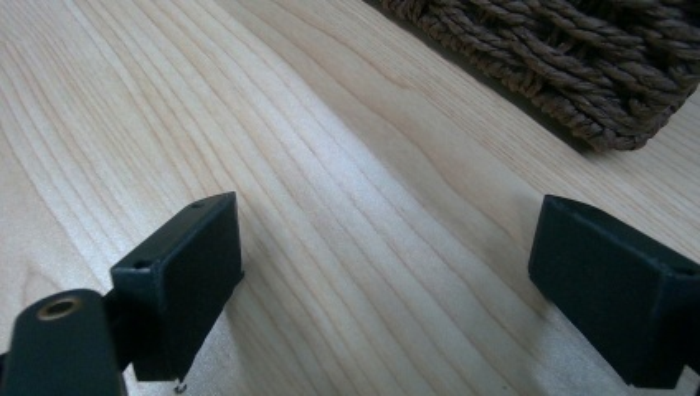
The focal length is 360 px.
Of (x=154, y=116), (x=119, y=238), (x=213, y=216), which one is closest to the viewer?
(x=213, y=216)

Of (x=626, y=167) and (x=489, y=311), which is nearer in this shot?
(x=489, y=311)

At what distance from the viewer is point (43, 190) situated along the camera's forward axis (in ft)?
0.37

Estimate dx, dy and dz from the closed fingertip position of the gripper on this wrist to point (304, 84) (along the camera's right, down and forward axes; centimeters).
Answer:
(-2.5, -4.8, 2.0)

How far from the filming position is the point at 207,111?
0.13m

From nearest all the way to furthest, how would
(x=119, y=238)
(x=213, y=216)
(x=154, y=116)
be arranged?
(x=213, y=216) → (x=119, y=238) → (x=154, y=116)

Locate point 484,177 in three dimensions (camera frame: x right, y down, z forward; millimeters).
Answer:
(43, -6, 115)

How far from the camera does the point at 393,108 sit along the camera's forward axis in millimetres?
128

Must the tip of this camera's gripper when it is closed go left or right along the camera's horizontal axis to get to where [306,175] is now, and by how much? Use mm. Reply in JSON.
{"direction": "left", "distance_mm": 23}

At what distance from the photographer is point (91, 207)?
109 millimetres

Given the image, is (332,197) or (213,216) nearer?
(213,216)

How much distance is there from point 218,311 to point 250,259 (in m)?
0.03

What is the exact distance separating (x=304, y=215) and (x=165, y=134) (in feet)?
0.19

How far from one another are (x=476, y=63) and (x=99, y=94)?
13.6 centimetres

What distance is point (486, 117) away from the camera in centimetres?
12.6

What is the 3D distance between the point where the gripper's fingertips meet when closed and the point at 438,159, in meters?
0.03

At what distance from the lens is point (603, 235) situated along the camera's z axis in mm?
68

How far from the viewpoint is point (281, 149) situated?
0.12 meters

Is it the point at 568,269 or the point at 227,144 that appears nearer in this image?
the point at 568,269

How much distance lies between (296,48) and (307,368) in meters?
0.12

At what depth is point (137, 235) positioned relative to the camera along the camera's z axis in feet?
0.34

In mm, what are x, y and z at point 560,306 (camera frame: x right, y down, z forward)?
(47, 24, 79)

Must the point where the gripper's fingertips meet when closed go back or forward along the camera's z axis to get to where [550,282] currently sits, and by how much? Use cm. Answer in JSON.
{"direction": "back", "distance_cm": 3.0}

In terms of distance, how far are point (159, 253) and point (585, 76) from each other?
0.372ft

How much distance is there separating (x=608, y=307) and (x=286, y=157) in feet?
0.30

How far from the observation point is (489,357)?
9.0 centimetres

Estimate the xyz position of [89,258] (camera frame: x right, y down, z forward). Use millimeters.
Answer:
(-74, 17, 102)
